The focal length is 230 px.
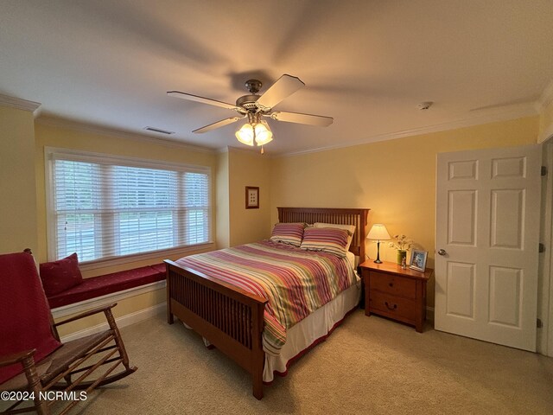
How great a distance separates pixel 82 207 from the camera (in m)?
2.87

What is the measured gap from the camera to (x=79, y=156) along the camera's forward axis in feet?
9.30

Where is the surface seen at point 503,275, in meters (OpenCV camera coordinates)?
(2.27, 0.68, 2.31)

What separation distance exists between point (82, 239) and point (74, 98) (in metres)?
1.69

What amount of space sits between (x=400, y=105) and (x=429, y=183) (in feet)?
3.95

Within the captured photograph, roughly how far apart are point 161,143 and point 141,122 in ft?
2.60

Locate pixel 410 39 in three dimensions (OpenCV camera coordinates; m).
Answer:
(0.78, -0.97, 1.34)

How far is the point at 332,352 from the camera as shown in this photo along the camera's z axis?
88.7 inches

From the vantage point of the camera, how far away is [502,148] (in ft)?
7.53

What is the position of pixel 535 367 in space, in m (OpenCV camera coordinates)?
(2.25, 1.39, 2.01)

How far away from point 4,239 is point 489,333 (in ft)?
15.6

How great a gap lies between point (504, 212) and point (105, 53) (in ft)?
11.9

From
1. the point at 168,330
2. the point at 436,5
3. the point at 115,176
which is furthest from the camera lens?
the point at 115,176

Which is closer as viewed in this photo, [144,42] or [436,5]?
[436,5]

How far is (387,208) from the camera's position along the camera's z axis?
3.27 m

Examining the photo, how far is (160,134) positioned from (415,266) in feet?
12.4

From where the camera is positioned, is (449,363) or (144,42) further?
(449,363)

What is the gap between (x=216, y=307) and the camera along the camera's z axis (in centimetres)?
214

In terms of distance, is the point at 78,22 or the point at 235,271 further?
the point at 235,271

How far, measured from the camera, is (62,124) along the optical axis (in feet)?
8.87

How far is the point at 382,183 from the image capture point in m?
3.31

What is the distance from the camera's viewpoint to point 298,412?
160 cm

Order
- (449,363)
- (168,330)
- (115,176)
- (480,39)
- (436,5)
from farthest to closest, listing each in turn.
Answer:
1. (115,176)
2. (168,330)
3. (449,363)
4. (480,39)
5. (436,5)
